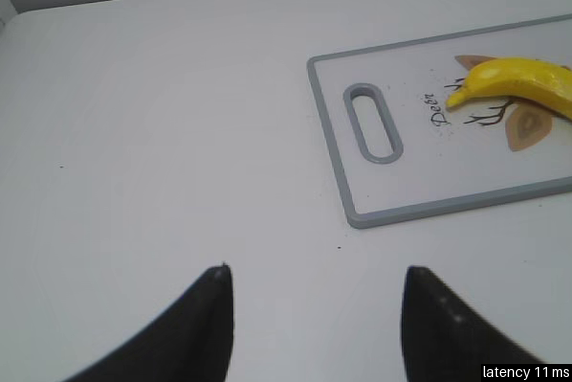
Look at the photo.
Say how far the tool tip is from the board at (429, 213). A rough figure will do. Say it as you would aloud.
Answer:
Twenty-nine centimetres.
